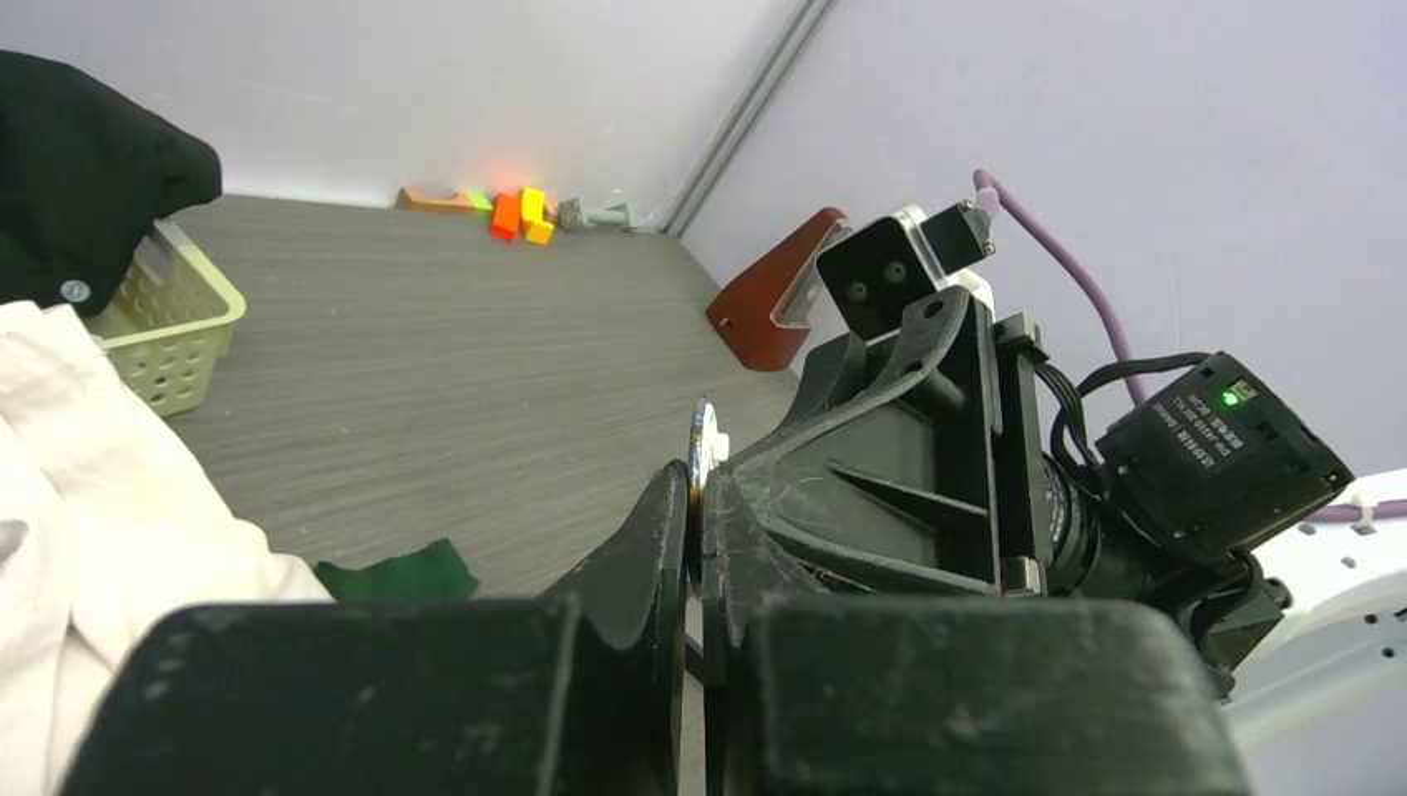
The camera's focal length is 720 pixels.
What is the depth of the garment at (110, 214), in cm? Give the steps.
Physical size ~ 12.0 cm
Edge pixels: (110, 88), (110, 299)
Apparent size = 299 - 88 = 211 px
Distance from the camera = focal length * physical size / apparent size = 720 * 12.0 / 211 = 40.9 cm
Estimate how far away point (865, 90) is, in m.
0.865
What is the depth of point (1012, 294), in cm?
78.3
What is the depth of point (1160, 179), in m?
0.690
